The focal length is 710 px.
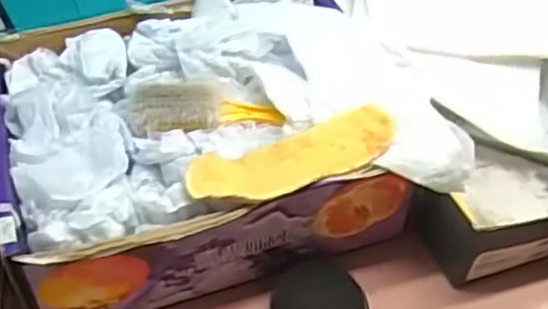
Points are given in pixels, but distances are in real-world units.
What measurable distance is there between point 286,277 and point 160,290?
0.403 feet

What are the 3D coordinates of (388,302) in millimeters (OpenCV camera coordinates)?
(113, 146, 707)

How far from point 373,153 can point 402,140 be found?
30mm

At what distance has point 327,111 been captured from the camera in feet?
2.27

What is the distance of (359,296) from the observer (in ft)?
2.27

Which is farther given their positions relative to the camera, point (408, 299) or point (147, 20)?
point (147, 20)

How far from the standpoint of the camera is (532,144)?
2.694 feet

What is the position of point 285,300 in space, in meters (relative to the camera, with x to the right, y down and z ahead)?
(0.011, 0.141, 0.686)

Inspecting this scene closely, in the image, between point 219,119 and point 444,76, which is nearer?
point 219,119

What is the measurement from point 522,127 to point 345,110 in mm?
276

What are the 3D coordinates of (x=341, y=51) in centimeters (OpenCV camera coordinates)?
(6.9, -10.5, 72.4)

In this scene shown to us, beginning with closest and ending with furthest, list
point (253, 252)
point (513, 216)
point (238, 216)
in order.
point (238, 216)
point (253, 252)
point (513, 216)

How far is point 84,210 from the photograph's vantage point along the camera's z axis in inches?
23.94

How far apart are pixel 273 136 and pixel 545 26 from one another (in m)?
0.39

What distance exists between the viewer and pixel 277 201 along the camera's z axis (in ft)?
2.10

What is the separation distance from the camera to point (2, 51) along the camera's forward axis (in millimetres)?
772

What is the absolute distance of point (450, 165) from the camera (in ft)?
2.11

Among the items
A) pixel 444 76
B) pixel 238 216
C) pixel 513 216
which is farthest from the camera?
pixel 444 76

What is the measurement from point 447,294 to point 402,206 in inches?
3.89

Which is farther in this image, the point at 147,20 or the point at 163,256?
the point at 147,20

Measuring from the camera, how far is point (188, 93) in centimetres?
70.5

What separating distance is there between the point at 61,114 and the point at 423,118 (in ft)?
1.20

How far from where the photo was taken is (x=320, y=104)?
696mm
